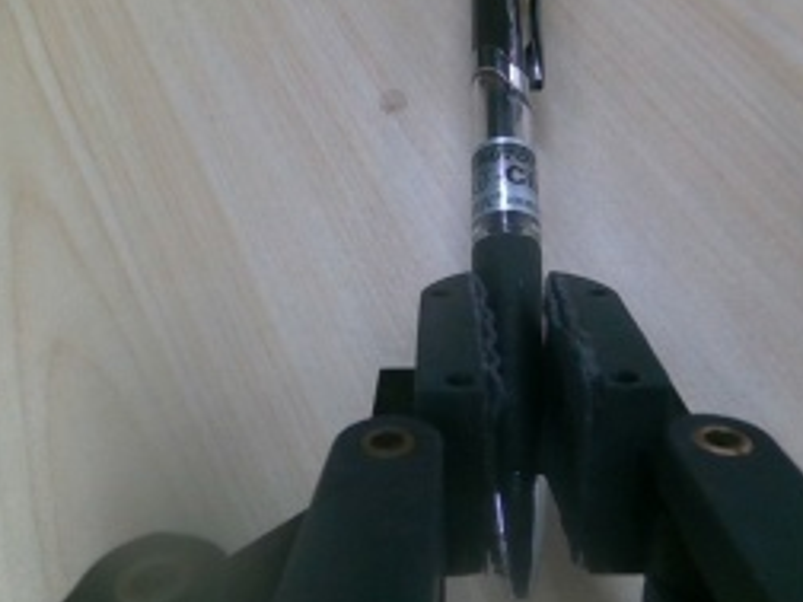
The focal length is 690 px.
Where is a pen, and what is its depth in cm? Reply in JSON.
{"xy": [501, 208], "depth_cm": 10.5}
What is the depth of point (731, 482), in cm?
6.4
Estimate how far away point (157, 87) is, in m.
0.158
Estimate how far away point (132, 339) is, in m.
0.130
